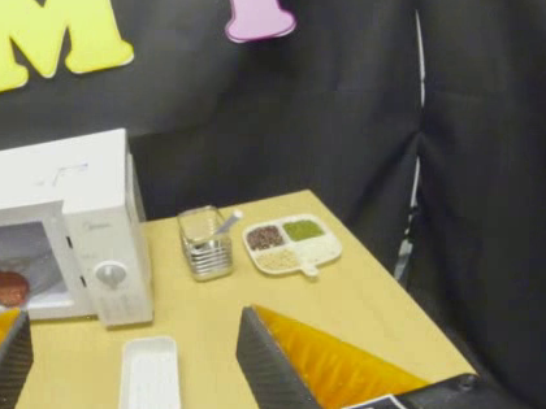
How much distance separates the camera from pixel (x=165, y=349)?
52.0 centimeters.
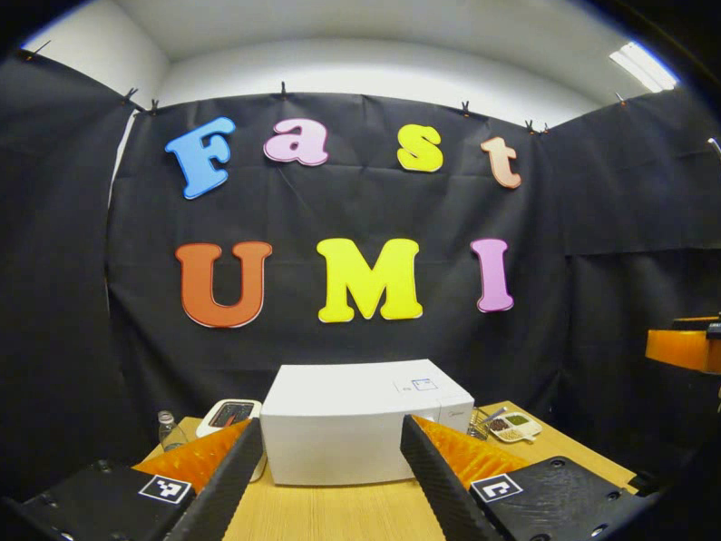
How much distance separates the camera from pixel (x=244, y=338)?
80.1 centimeters.
